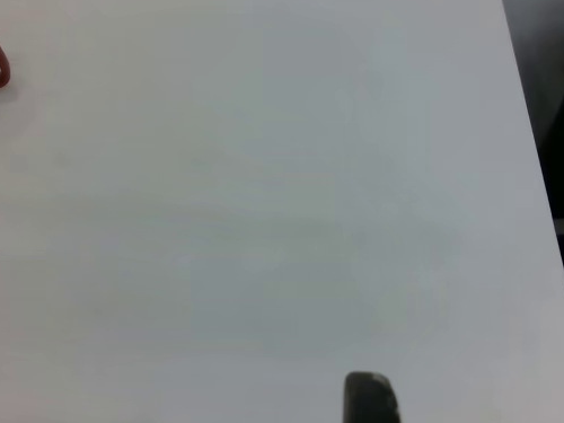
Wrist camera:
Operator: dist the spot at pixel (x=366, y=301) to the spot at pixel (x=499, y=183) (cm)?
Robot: It's about 16.4 centimetres.
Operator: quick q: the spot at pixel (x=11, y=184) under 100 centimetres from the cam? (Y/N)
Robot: Y
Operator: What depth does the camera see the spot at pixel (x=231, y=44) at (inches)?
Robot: It's roughly 24.8 inches from the lens.
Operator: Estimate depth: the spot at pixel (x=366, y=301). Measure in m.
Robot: I'd estimate 0.507 metres.
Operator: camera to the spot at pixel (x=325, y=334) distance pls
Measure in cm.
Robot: It's about 49.0 centimetres away.
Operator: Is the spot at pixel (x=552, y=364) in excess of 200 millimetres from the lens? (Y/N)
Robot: Y
